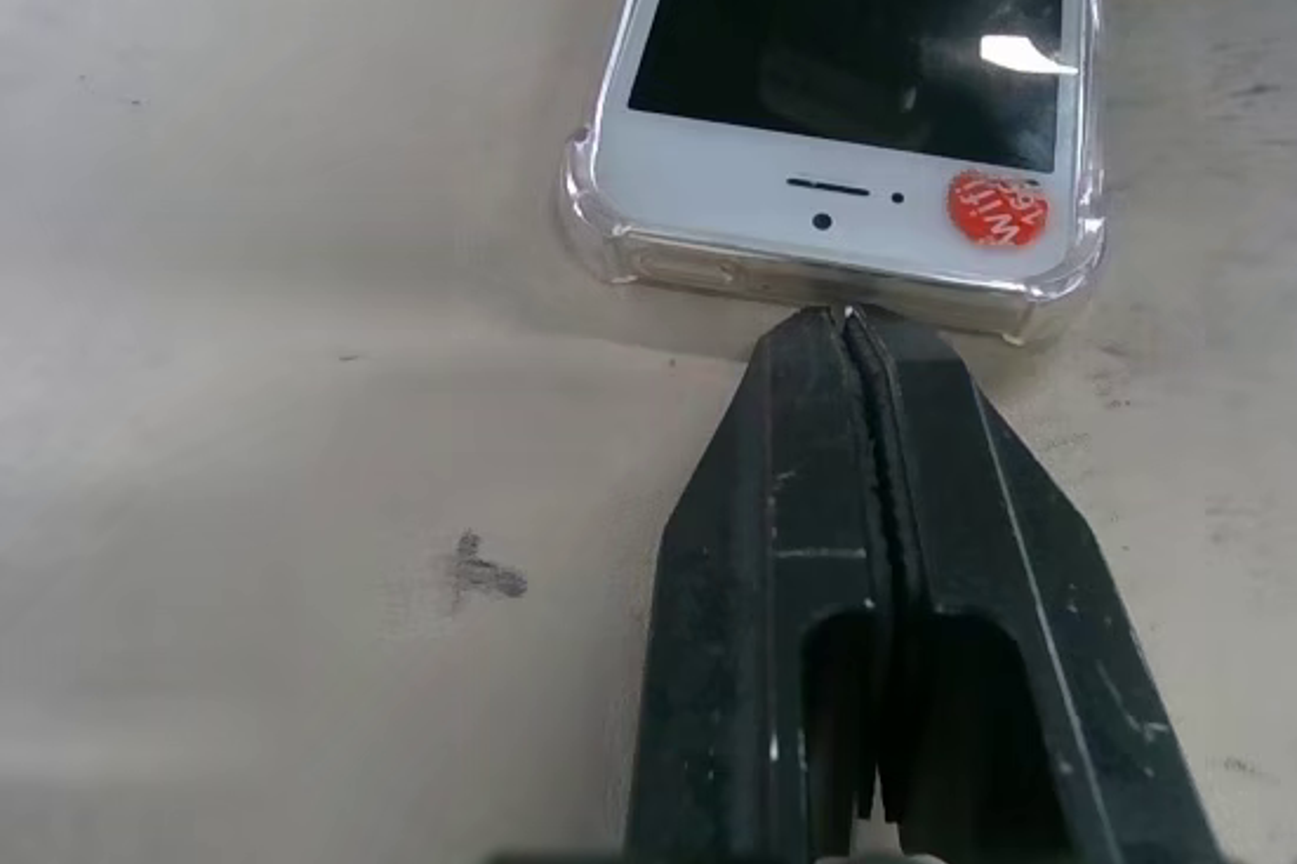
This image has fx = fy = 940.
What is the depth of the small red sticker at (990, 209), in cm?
10.6
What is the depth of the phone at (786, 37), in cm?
11.5
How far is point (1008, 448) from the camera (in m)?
0.070
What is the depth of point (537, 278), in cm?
10.9
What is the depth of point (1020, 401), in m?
0.103
